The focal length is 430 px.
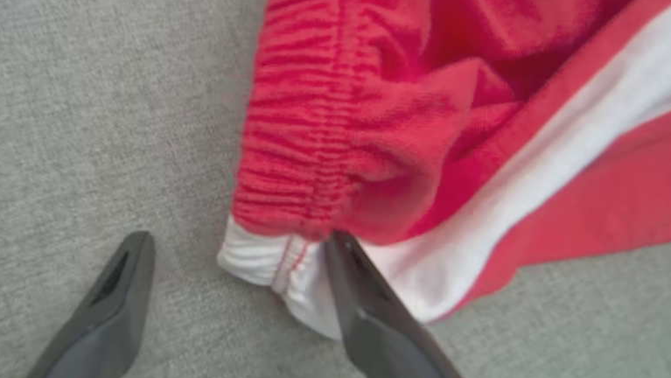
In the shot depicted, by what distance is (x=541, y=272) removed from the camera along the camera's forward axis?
14.5cm

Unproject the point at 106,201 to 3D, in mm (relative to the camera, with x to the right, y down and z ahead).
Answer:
(-55, 3, 96)

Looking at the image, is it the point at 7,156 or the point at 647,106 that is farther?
the point at 647,106

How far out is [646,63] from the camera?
11.9 centimetres

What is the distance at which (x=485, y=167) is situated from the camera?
0.116 metres

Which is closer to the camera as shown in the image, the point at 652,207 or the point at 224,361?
the point at 224,361

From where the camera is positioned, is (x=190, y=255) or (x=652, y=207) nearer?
(x=190, y=255)

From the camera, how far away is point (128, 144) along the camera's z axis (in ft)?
0.338

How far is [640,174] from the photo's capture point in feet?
0.491

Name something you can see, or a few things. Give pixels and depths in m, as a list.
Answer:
- elastic waistband [303, 98]: 0.085 m

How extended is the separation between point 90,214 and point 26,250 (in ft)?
0.053

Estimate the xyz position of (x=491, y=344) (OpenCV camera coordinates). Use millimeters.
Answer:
(43, 44, 128)

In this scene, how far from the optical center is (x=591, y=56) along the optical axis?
0.120 m

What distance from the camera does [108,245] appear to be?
0.302ft

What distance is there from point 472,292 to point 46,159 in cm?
11.1

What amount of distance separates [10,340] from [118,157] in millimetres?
49

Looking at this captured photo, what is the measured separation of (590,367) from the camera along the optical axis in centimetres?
14.2

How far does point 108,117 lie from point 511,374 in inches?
5.17
